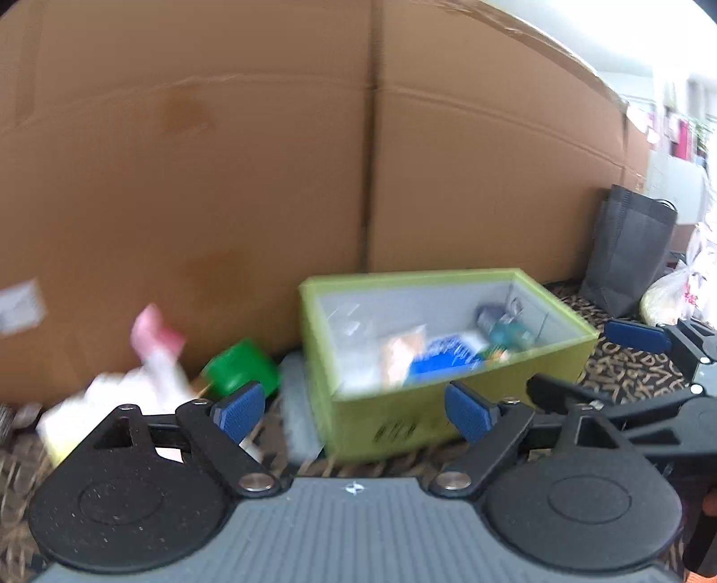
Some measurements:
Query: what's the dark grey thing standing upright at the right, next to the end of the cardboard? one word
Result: bag
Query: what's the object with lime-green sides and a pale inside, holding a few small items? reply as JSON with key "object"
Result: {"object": "box"}
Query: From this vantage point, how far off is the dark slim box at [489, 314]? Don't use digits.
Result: forty-one centimetres
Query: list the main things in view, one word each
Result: cardboard, box, bag, gripper, cloth
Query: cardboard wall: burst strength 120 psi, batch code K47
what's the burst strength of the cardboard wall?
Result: The cardboard wall's burst strength is 120 psi.
